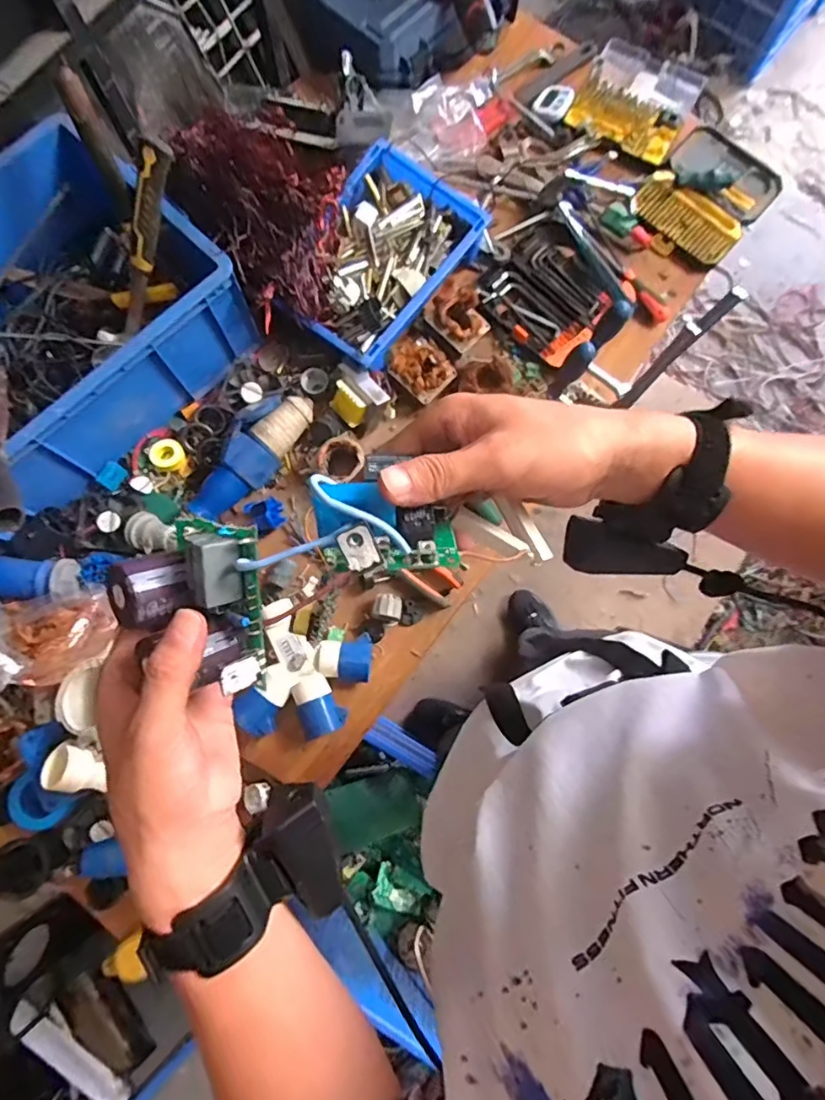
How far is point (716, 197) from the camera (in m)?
0.922
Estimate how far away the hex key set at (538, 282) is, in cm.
88.9
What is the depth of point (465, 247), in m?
0.799
